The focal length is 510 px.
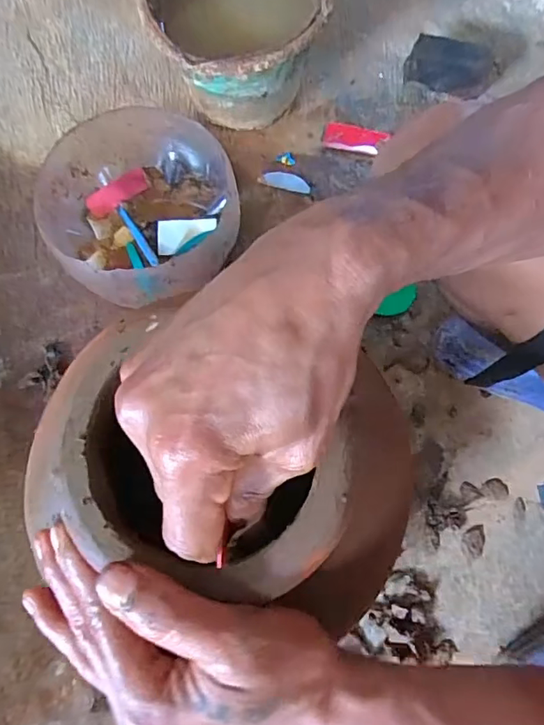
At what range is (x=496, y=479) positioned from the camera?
0.622 m

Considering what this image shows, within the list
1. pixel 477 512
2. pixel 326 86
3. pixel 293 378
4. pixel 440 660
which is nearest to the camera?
pixel 293 378

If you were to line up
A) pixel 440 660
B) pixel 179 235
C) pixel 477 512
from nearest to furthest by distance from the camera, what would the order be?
1. pixel 440 660
2. pixel 477 512
3. pixel 179 235

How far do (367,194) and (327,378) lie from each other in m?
0.079

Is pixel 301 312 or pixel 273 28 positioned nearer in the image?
pixel 301 312

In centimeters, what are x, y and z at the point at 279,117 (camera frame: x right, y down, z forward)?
(1.1, -37.7, 77.9)

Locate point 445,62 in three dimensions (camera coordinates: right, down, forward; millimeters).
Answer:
(262, -452, 764)

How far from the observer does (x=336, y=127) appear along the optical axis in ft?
2.496

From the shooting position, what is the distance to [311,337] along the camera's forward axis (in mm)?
181

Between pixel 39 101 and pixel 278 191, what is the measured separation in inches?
16.94

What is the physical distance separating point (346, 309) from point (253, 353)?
0.126 ft

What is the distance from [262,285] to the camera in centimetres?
18.5

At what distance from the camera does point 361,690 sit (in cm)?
22.4

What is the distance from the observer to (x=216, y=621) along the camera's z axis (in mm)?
203

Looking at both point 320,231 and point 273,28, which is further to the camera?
point 273,28

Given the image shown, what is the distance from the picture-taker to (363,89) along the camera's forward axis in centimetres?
80.1

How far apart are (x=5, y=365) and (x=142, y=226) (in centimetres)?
26.5

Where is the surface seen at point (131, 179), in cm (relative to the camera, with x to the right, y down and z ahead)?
(-20.2, -26.3, 72.9)

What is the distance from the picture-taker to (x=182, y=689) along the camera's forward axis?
8.08 inches

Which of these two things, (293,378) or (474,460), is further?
(474,460)

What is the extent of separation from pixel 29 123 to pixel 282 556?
85.2 cm

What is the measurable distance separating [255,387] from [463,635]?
1.778ft

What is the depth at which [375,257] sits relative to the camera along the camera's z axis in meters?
0.188
